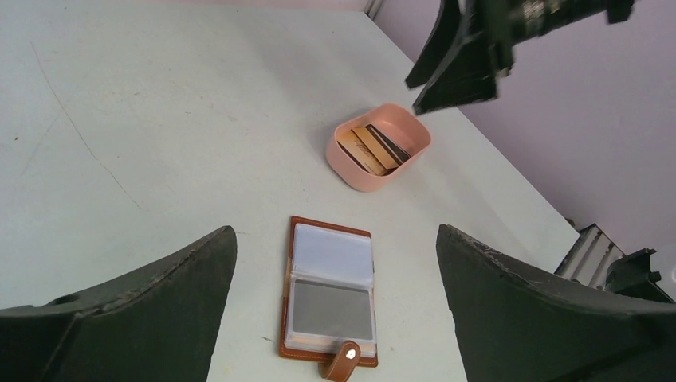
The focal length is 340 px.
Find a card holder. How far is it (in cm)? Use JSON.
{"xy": [327, 298], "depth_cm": 35.3}
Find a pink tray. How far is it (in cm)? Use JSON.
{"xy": [398, 123], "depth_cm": 58.9}
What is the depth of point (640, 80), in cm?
57.7
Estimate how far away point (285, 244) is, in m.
0.384
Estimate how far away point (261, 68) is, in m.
0.550
